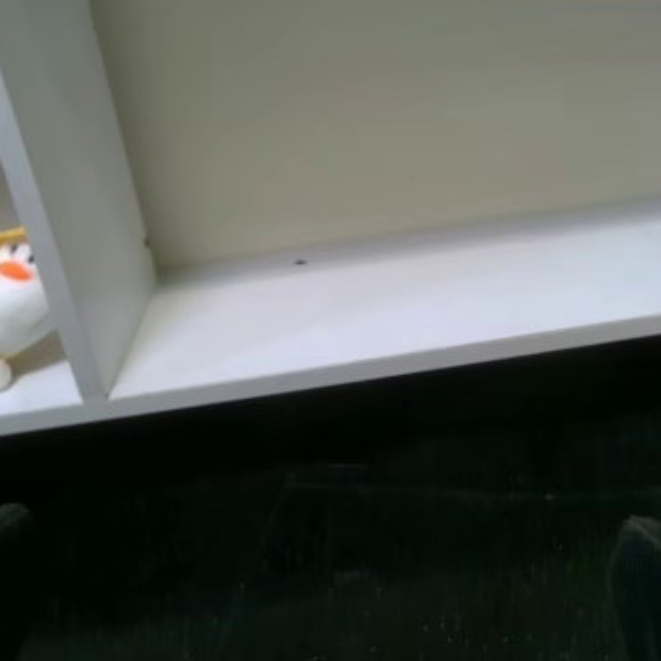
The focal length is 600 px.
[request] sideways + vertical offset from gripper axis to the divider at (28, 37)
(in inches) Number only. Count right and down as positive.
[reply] -5.3, -2.6
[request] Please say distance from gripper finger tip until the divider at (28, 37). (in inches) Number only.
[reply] 10.5
